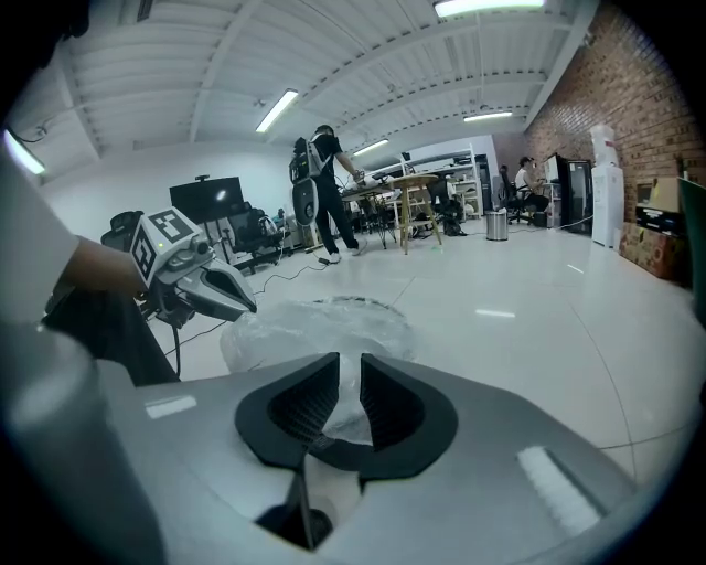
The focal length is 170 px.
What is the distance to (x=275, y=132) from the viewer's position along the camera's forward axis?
282.3cm

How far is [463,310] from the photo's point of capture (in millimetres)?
585

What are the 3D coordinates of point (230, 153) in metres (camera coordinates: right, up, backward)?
(-2.532, 2.544, -2.498)

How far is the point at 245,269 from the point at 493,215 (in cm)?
367.5

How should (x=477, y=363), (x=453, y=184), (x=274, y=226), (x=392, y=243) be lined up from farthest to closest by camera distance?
(x=453, y=184), (x=274, y=226), (x=392, y=243), (x=477, y=363)

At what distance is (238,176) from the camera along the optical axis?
2.748 meters

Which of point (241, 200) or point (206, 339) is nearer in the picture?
point (206, 339)

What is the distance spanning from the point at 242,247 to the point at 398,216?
12.105 feet

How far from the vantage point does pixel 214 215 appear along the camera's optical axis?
2234 mm

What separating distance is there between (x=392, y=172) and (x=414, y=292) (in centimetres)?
515.8

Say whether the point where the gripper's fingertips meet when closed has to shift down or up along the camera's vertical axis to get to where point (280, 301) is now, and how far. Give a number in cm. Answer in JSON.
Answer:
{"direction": "down", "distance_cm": 11.3}

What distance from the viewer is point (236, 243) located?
2343mm

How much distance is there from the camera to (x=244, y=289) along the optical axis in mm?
214

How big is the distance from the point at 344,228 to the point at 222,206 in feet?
7.719

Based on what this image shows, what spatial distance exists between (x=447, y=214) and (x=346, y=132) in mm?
3728

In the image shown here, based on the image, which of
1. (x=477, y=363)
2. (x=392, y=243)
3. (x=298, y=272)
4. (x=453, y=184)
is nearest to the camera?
(x=477, y=363)

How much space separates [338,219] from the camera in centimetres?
165.9

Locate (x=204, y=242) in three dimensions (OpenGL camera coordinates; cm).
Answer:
(-21.0, 4.9, -18.8)

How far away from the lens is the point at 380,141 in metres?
3.779

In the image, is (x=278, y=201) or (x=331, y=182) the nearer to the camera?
(x=331, y=182)

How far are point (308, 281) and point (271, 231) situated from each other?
6.749 ft

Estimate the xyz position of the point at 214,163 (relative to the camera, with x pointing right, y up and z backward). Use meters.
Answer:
(-2.699, 2.213, -2.310)

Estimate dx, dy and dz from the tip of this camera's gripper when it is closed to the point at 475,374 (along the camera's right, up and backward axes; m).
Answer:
(0.321, -0.196, -0.222)

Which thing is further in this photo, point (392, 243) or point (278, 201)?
point (278, 201)

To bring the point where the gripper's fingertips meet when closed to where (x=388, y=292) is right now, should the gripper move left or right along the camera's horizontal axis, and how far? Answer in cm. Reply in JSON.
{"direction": "right", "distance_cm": 20.2}

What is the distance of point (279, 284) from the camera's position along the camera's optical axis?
4.780 ft

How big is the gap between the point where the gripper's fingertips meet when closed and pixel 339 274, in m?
1.275
